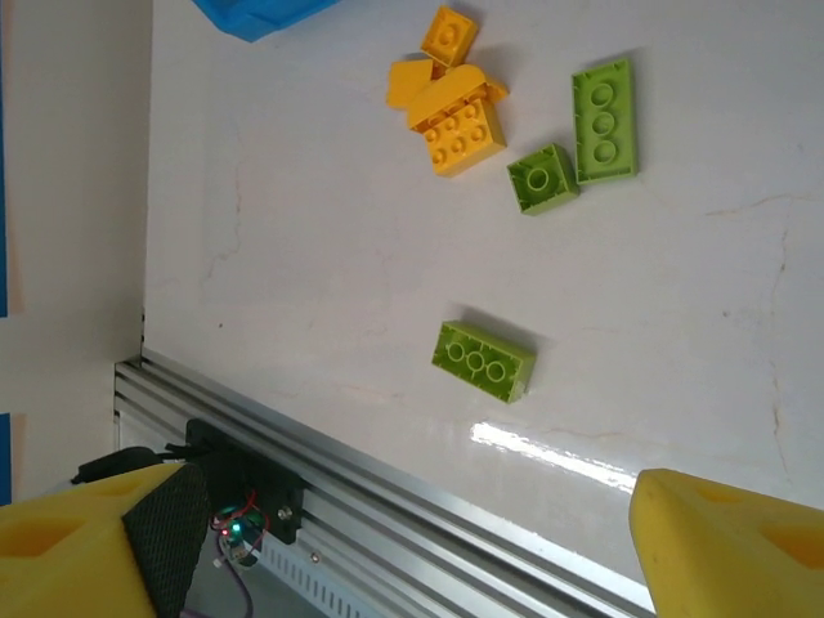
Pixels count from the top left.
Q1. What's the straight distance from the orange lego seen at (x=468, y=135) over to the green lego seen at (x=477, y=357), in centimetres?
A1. Around 14.6 centimetres.

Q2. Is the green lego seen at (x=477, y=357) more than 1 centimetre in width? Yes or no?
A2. Yes

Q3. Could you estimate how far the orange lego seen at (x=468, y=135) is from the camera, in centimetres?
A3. The camera is 32.7 centimetres from the orange lego seen at (x=468, y=135).

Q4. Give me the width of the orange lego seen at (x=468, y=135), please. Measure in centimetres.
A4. Somewhere near 3.5 centimetres.

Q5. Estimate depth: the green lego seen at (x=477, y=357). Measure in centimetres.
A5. The depth is 34.1 centimetres.

